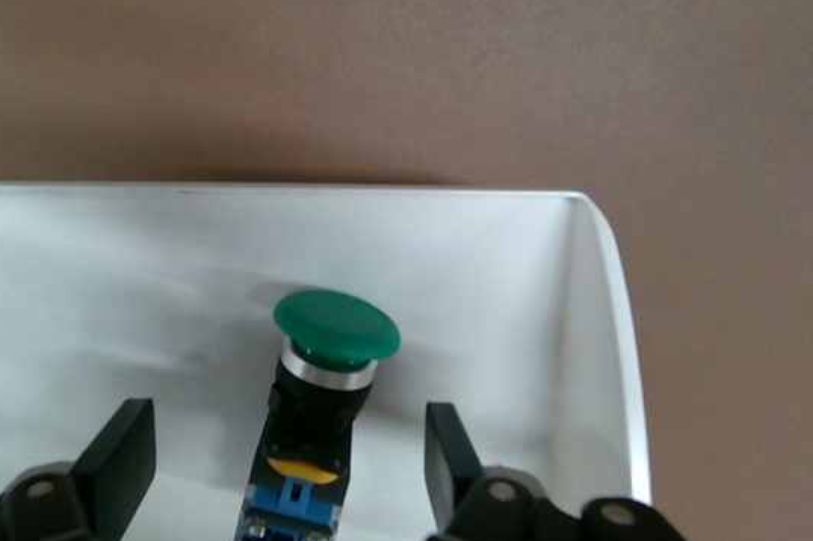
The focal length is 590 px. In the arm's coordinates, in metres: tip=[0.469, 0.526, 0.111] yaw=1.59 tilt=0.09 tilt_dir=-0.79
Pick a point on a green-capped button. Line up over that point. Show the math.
Green-capped button: pixel (333, 378)
Going straight down, the gripper lands at: (298, 410)
Gap right in the picture ≈ 0.010 m
Gap up in the picture ≈ 0.010 m
Picture right, in the arm's axes = (cos(yaw), sin(yaw)) = (cos(1.59), sin(1.59)) = (-0.019, 1.000)
Picture up, in the arm's axes = (-sin(yaw), cos(yaw)) = (-1.000, -0.019)
Move = gap right × picture right + gap up × picture up = 0.010 × (-0.019, 1.000) + 0.010 × (-1.000, -0.019) = (-0.010, 0.010) m
Target = tip + move = (0.469, 0.526) + (-0.010, 0.010) = (0.459, 0.536) m
Distance to move = √((-0.010)² + 0.010²) = 0.014 m
Lined up before moving (within 0.02 m)? 0.014 < 0.02, so yes
